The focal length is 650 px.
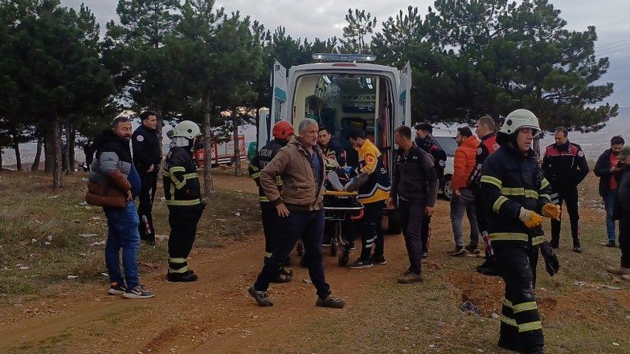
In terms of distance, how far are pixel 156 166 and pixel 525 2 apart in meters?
21.3

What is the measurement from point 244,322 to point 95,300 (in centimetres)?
184

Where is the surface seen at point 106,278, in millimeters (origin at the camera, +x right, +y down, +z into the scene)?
(-2462, 1191, 7989)

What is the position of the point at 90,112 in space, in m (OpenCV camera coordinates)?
(-5.70, -1.65, 16.94)

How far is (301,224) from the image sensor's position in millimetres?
6365

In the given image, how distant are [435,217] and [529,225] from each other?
31.6 feet

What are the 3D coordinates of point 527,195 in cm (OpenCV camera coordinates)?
(169, 15, 512)

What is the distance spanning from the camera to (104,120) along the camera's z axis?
23.5 meters

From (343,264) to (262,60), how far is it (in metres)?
9.72

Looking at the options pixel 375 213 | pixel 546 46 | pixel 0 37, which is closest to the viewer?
pixel 375 213

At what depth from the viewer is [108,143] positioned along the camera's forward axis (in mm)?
6664

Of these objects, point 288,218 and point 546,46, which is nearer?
point 288,218

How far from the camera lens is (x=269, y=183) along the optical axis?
6258mm

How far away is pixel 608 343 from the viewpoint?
5.89m

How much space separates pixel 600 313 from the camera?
6883mm

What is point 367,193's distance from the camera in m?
8.26

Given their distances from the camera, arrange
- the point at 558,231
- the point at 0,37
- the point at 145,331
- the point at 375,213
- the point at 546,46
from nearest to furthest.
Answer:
the point at 145,331 → the point at 375,213 → the point at 558,231 → the point at 0,37 → the point at 546,46

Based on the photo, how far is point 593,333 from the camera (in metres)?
6.14

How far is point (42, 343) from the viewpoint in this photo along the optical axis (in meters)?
5.30

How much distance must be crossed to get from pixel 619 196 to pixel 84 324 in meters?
6.81

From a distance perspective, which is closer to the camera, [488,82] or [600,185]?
[600,185]

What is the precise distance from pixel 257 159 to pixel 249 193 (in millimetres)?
9408

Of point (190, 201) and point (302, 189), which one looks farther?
point (190, 201)
